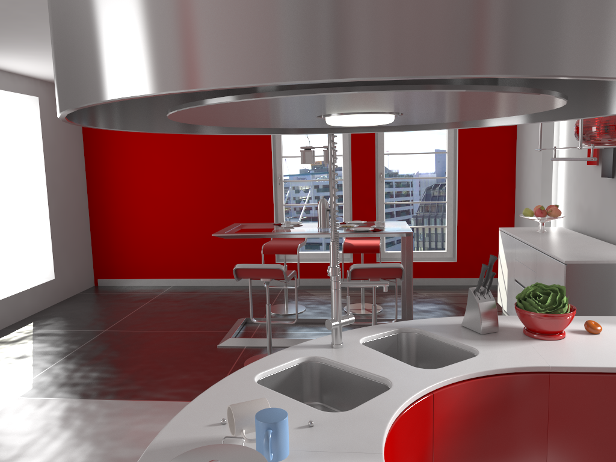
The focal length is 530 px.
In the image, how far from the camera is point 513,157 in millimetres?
6458

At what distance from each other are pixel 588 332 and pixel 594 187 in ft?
9.99

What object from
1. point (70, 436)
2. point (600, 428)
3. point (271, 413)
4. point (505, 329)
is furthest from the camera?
point (70, 436)

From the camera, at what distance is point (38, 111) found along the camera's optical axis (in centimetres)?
607

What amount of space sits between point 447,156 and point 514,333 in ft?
15.5

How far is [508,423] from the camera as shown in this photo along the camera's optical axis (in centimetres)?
187

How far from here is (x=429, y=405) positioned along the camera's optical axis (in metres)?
1.71

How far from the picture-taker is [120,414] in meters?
3.47

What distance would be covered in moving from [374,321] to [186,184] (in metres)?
3.74

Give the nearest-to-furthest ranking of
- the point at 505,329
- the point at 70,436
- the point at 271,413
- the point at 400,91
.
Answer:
the point at 400,91, the point at 271,413, the point at 505,329, the point at 70,436

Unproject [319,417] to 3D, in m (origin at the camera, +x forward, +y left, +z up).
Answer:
(1.52, -0.03, -0.53)

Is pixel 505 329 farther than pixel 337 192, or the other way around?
pixel 337 192

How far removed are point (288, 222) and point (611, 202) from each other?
2.75 meters

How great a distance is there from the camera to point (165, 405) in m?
3.58

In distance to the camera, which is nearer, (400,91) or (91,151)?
(400,91)

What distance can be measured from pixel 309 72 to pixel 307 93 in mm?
106

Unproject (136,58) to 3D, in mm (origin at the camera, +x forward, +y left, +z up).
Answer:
(357, 115, 116)

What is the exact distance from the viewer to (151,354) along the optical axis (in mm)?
4552

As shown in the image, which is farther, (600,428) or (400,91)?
(600,428)

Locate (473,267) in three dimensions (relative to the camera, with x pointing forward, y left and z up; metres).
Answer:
(6.68, -2.08, -0.46)

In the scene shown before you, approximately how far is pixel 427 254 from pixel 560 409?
16.5ft

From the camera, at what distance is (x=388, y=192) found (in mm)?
6793

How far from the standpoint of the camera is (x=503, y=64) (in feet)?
1.02
